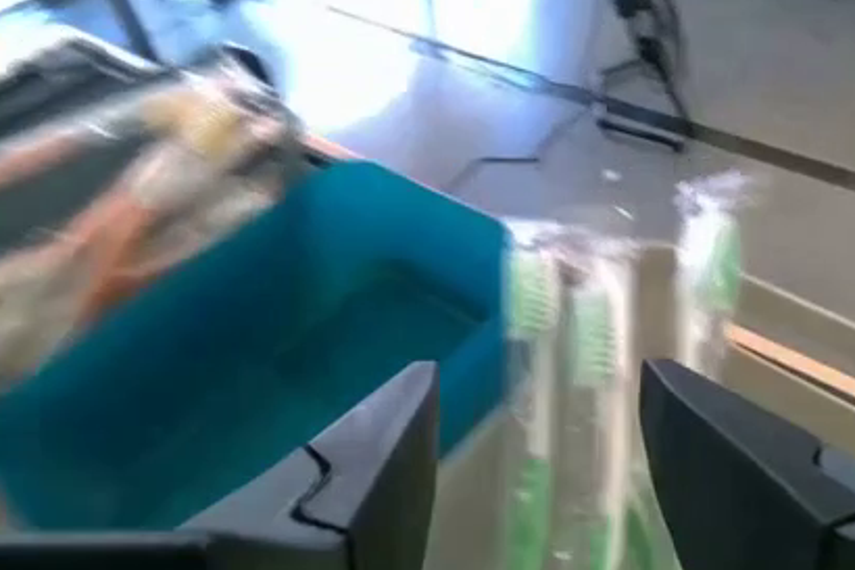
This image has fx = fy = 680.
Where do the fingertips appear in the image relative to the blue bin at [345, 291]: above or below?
The fingertips appear below the blue bin at [345, 291] in the image.

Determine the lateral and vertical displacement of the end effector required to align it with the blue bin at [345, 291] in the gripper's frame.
Move the gripper 81 mm to the left and 73 mm down.

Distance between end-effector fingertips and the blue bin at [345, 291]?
Around 240 mm to the blue bin at [345, 291].

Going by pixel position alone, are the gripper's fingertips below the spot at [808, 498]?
No.

